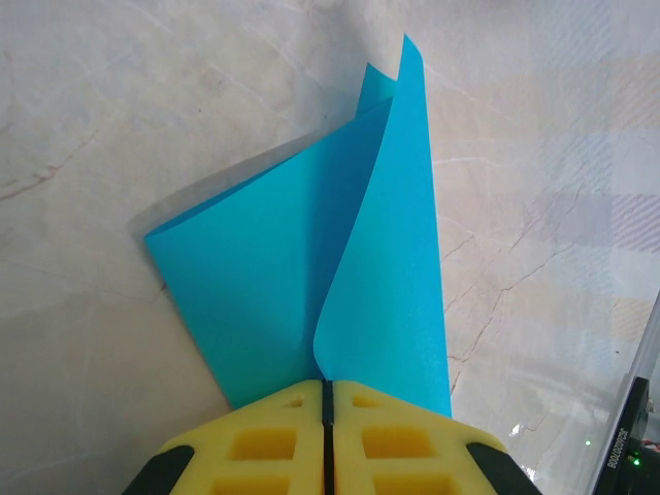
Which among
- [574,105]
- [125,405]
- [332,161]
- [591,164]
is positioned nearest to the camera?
[125,405]

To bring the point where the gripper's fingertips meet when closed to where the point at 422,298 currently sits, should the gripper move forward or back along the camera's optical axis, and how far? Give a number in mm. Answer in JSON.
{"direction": "forward", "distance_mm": 21}

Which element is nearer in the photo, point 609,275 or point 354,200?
point 354,200

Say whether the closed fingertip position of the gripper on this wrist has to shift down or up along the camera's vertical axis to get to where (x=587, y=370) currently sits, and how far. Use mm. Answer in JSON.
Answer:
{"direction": "down", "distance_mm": 48}

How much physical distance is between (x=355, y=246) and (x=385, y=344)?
2.9 centimetres

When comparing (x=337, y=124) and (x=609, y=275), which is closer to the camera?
(x=337, y=124)

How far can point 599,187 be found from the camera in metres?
0.243

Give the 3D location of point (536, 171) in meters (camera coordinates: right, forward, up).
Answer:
(0.091, 0.173, 0.033)

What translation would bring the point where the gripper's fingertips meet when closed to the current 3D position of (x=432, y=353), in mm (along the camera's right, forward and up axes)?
(31, 27, 4)

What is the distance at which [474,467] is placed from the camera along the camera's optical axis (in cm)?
5.6

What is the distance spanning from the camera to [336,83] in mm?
89

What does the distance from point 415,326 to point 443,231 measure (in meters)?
0.032

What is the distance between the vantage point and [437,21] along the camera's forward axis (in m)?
0.112

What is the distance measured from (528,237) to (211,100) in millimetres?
152

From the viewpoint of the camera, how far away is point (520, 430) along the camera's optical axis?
196 millimetres

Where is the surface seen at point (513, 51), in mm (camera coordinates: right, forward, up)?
(68, 145, 72)

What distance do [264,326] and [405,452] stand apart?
0.113ft

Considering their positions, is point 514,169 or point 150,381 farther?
point 514,169

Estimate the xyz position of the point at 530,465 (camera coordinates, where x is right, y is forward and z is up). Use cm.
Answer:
(11.0, 21.3, -11.5)

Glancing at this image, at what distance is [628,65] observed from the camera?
0.257m

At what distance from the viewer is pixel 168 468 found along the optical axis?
2.21 inches

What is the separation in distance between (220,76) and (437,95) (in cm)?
7.0

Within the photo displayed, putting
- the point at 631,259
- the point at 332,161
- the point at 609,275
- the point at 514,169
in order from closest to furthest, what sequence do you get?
1. the point at 332,161
2. the point at 514,169
3. the point at 609,275
4. the point at 631,259

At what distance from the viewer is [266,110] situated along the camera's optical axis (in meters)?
0.077

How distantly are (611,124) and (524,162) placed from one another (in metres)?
0.132

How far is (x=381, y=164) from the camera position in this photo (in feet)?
0.315

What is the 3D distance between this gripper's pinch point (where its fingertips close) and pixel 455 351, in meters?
0.065
